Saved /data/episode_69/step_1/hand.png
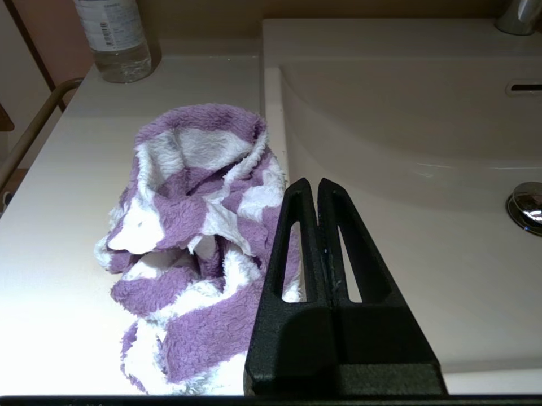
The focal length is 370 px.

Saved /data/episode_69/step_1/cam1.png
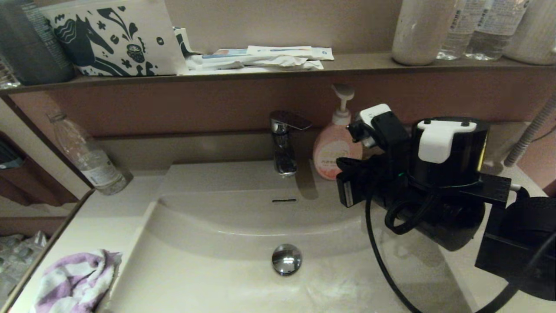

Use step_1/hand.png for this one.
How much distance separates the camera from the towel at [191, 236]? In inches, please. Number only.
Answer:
6.7
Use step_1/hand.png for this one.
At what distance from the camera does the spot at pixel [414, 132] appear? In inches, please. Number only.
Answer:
17.3
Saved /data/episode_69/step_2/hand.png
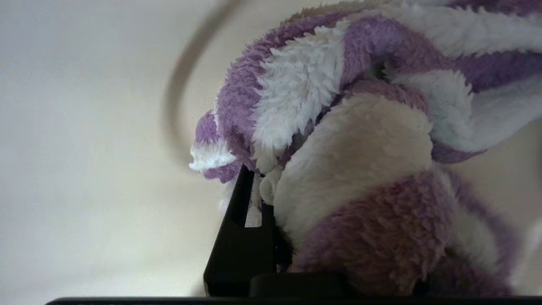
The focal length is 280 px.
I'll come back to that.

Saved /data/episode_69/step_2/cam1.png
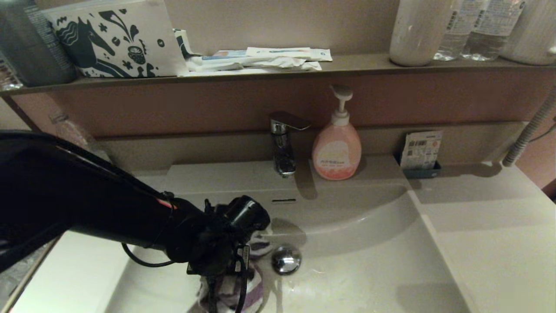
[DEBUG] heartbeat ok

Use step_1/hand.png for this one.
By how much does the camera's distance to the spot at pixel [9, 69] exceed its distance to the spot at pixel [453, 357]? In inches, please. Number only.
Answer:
13.8
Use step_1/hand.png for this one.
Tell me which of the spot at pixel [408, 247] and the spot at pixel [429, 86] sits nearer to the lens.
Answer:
spot at pixel [408, 247]
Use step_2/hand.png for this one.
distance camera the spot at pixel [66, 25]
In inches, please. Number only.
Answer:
5.1
